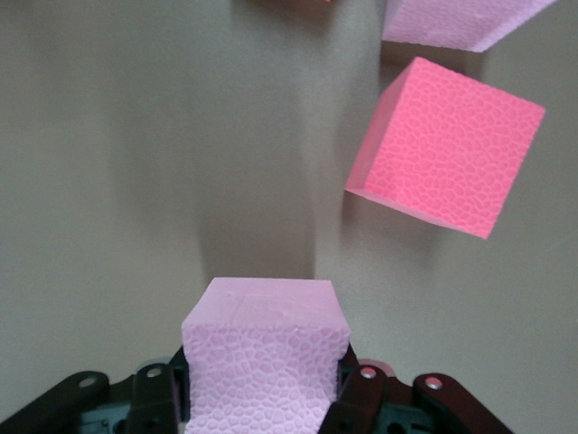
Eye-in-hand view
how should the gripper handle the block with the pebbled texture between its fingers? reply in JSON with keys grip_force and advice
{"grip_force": "low", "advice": "Looks like soft foam, so hold it gently by opposite sides and don't crush it"}

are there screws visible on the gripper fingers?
Yes, there are

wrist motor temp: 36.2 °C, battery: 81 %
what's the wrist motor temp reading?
36.2 °C

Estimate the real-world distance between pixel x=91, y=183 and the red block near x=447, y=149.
200 mm

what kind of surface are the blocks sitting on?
They're on a plain, smooth grey surface.

